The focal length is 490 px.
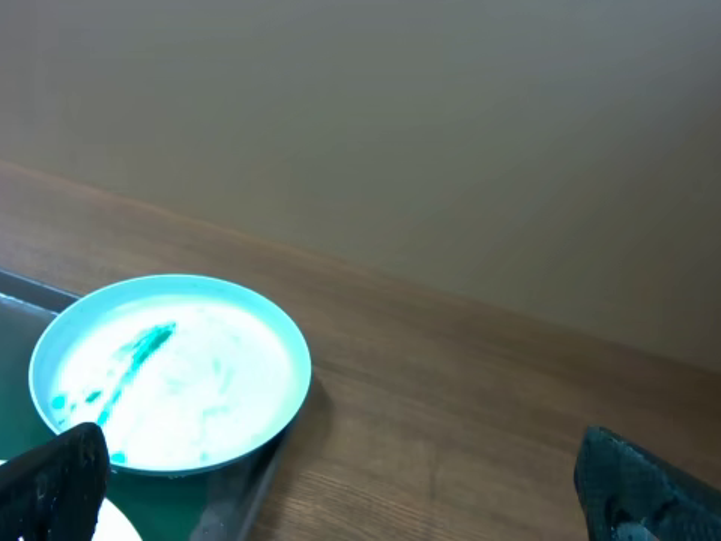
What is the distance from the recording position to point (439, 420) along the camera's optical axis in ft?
1.327

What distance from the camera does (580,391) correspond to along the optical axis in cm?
50.9

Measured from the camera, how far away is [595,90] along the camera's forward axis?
1.698 feet

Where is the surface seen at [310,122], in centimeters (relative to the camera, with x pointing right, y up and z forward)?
(-5.8, 17.1, 56.1)

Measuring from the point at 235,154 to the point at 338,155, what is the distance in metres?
0.127

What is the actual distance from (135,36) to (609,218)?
0.582 metres

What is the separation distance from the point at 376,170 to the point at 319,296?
16.6cm

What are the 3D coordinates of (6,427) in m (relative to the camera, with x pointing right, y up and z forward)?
(-0.211, -0.094, 0.281)

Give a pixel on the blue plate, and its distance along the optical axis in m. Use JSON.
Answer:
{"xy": [173, 373], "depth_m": 0.341}

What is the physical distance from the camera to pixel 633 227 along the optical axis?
0.574 m

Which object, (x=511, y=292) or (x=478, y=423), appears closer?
(x=478, y=423)

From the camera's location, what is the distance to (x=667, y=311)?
2.010ft

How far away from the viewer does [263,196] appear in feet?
1.982

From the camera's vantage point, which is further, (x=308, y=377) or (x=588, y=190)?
(x=588, y=190)

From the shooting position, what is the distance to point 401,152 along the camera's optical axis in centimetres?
56.5

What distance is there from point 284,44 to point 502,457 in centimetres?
46.2

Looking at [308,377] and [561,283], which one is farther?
[561,283]

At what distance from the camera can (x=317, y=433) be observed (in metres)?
0.351
